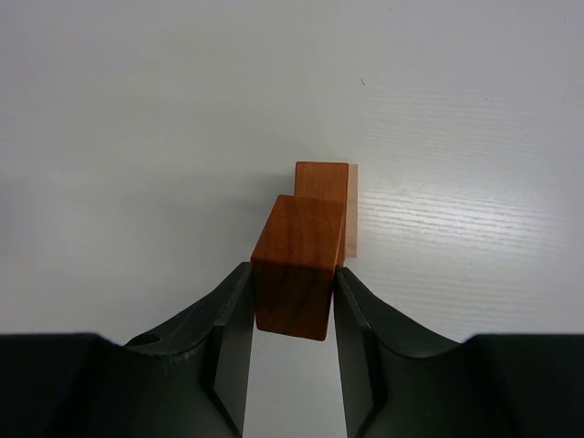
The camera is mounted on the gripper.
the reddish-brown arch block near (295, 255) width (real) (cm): 2.9
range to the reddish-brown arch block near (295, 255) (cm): 12.8
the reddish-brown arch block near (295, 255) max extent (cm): 5.6
